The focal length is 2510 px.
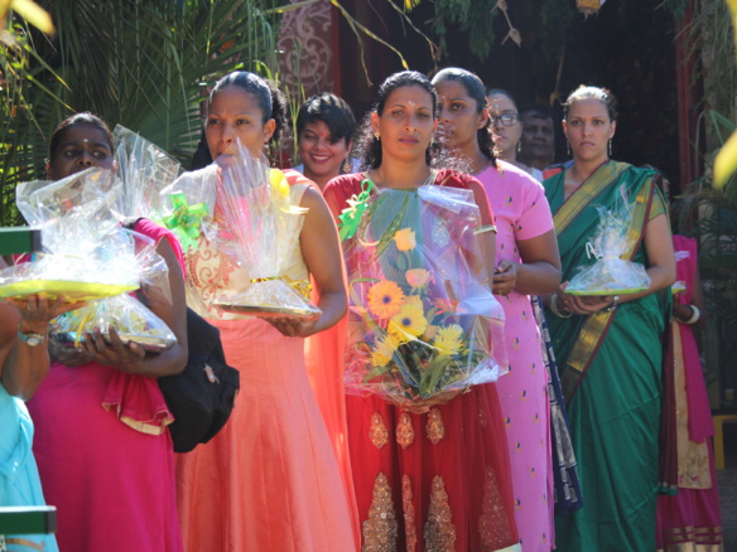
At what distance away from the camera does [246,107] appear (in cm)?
794

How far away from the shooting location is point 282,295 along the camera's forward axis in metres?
7.03

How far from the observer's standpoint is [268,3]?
1333cm

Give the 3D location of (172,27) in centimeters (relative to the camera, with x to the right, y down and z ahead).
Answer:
(-87, -111, 1118)

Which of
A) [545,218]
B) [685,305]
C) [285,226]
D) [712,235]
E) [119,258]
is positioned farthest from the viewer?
[712,235]

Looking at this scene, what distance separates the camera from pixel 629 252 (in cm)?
1107

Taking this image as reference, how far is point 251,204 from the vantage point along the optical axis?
24.4 feet

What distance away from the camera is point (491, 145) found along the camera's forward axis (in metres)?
9.97

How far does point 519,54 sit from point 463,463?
11817 millimetres

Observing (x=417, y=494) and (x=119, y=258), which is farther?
(x=417, y=494)

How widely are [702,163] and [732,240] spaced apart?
159 inches

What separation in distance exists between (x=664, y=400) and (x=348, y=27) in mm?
7751

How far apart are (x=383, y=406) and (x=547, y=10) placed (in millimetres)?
10311

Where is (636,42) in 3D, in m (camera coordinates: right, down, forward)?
(2.05, -1.79, 19.28)

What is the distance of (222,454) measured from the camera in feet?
24.9

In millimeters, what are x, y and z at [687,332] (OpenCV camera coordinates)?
(1595, 281, 12596)

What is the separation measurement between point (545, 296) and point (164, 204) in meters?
4.15

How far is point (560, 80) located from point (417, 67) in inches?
45.8

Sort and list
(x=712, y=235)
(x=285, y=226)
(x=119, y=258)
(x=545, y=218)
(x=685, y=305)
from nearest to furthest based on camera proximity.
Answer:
(x=119, y=258)
(x=285, y=226)
(x=545, y=218)
(x=685, y=305)
(x=712, y=235)

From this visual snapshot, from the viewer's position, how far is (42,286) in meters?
5.34

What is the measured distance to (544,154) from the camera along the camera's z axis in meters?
14.6

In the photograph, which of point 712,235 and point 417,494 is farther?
point 712,235

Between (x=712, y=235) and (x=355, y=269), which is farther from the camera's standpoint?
(x=712, y=235)
